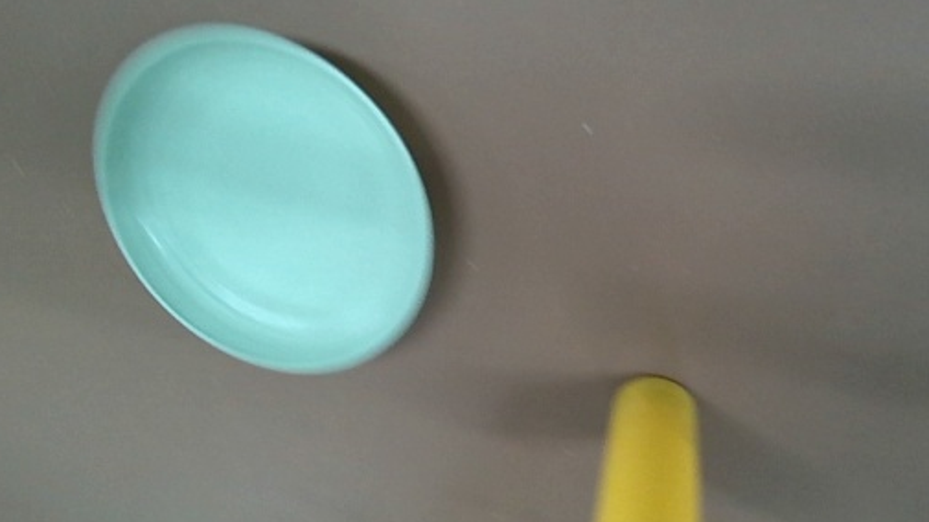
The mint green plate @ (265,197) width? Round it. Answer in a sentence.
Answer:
It's about 20 cm across.
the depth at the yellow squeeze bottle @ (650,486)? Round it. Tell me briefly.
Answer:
Roughly 33 cm from the viewpoint.
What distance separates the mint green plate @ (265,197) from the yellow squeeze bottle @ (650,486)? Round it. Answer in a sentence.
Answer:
My estimate is 27 cm.
